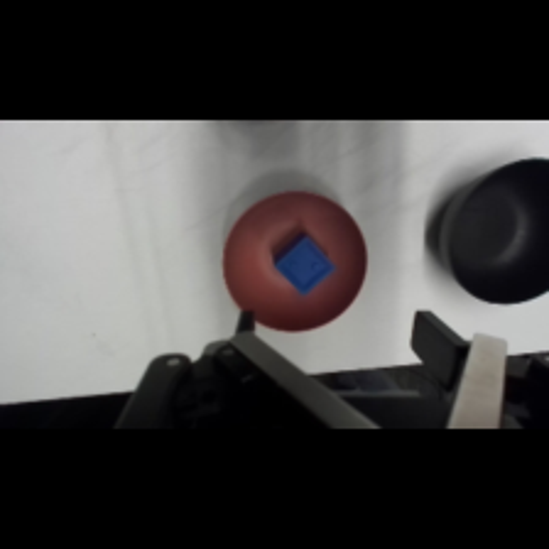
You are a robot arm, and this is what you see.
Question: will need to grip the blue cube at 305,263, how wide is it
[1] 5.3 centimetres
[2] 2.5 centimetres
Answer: 1

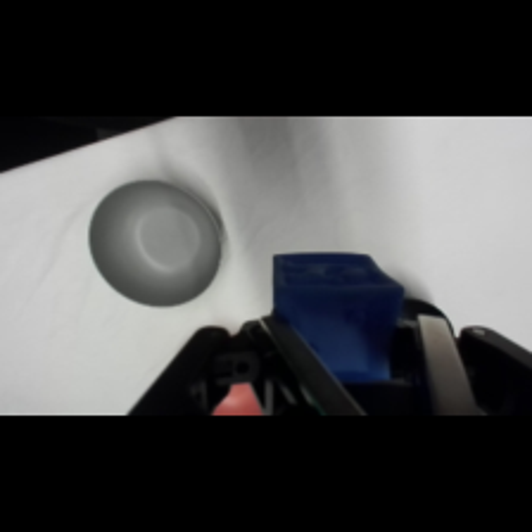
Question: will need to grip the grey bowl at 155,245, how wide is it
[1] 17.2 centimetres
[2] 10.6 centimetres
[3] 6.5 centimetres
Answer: 1

